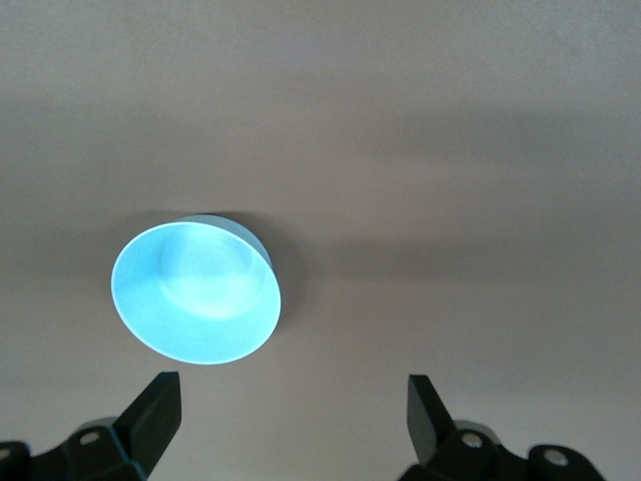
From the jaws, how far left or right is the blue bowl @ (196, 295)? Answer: left by 9.2 cm
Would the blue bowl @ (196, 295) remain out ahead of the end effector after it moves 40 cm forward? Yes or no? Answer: no
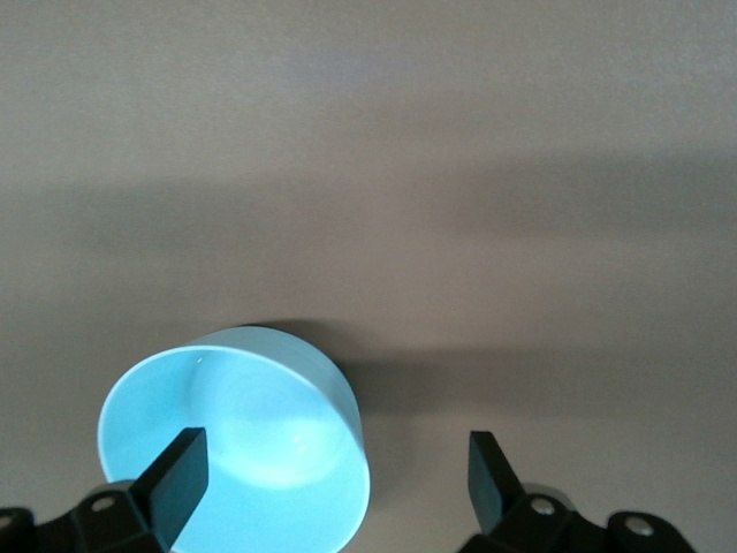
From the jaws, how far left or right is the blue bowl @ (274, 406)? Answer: left by 3.8 cm
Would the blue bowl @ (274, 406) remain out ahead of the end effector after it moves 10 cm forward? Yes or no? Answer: no
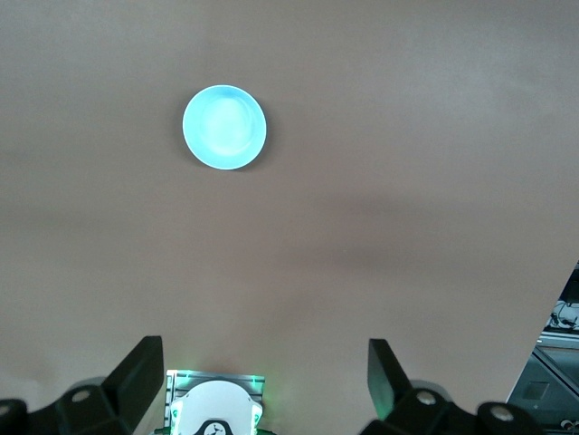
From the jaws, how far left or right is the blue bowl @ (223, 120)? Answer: left by 9.1 cm
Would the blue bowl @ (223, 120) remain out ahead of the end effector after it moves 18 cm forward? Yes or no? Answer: yes
